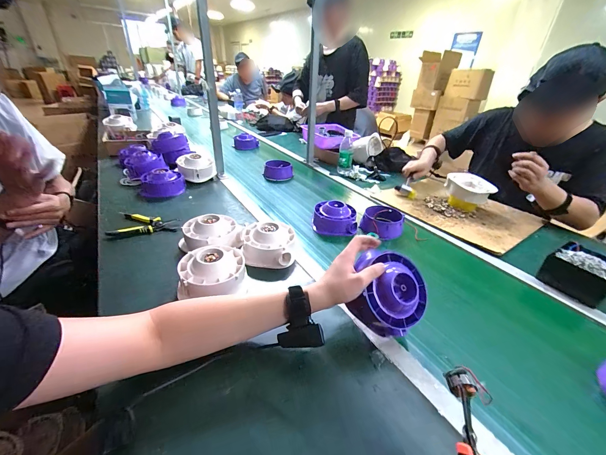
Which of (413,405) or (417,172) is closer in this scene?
(413,405)

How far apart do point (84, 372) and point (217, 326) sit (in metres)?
0.157

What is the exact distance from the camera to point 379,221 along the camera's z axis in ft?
2.645

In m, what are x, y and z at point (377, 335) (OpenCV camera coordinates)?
(0.136, 0.195, 0.492)

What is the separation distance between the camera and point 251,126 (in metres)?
1.957

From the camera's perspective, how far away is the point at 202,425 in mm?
345

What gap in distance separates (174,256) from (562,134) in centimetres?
123.0

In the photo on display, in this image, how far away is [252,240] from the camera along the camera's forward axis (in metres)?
0.638

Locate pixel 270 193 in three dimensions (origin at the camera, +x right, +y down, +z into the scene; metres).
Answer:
(-0.124, -0.130, 1.028)

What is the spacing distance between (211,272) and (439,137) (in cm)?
116.7

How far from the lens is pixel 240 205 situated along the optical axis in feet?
2.972

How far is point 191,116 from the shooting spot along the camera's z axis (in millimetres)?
2190

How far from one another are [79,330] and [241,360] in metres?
0.211

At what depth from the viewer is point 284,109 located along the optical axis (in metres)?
2.499

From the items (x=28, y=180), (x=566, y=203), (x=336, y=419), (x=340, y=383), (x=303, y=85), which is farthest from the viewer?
(x=303, y=85)

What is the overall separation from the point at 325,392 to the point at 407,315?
0.182 m

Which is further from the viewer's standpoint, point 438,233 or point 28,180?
point 438,233

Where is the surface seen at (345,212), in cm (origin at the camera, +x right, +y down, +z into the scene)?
(12.8, -4.6, 81.1)

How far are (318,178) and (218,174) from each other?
0.421 metres

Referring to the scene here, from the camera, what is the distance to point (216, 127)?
106.0 centimetres

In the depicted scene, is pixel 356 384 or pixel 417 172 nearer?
pixel 356 384

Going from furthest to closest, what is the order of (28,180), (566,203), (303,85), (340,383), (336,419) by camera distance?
1. (303,85)
2. (566,203)
3. (28,180)
4. (340,383)
5. (336,419)

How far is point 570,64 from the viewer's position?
781mm
